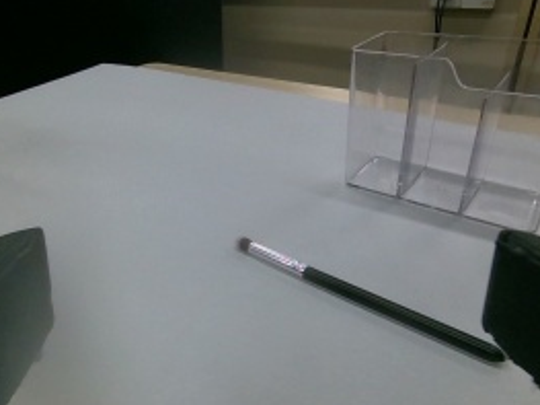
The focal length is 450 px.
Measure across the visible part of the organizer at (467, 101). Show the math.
True size ≈ 11.7 cm
Edge pixels: (468, 215), (478, 37)
Size in pixels = sqrt((478 - 468)^2 + (215 - 37)^2) = 178 px
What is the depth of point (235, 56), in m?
1.863
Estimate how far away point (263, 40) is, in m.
1.748
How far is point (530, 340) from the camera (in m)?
0.077
